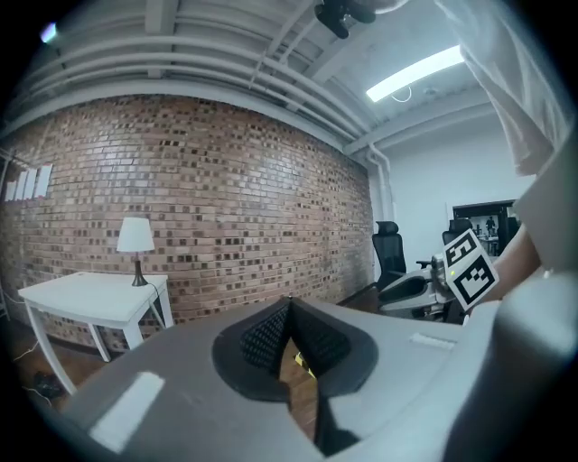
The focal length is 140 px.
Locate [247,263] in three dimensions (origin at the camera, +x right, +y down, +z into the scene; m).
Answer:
(-0.352, 0.283, 1.094)

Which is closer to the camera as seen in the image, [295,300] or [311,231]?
[295,300]

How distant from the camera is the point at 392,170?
199.0 cm

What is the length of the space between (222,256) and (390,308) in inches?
42.05

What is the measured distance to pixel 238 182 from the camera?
3.584ft

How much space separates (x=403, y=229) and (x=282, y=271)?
6.911ft

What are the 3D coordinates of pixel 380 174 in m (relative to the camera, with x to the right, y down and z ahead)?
(1.615, -0.984, 2.048)

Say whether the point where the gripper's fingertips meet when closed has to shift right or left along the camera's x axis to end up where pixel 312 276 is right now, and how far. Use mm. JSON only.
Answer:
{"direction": "right", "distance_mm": 259}

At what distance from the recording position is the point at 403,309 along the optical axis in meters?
0.16

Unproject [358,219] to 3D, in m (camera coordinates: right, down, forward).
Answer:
(1.125, -0.171, 2.084)

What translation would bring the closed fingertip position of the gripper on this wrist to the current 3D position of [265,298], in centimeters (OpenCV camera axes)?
(-21.9, 56.9, 104.8)

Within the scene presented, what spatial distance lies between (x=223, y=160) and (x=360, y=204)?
214.2 centimetres

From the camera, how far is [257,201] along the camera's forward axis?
1.18 m

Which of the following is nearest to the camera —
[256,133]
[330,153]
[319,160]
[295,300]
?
[295,300]

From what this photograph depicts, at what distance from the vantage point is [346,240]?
6.124 feet

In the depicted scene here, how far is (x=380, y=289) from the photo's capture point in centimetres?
122.5

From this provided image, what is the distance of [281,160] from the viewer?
1.34 m

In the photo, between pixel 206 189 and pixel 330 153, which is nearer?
pixel 206 189

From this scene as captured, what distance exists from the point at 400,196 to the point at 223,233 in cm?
264.3

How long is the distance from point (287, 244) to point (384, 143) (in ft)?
7.11

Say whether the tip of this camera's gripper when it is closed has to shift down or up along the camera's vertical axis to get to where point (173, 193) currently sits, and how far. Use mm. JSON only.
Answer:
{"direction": "up", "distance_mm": 324}

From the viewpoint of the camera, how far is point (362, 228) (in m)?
2.16

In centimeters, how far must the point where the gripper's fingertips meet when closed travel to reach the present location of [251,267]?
108.6

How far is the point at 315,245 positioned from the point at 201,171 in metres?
1.33

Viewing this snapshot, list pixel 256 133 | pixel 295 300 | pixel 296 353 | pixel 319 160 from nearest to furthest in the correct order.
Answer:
pixel 295 300, pixel 296 353, pixel 256 133, pixel 319 160

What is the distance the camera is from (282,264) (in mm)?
1274

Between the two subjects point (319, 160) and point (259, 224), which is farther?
point (319, 160)
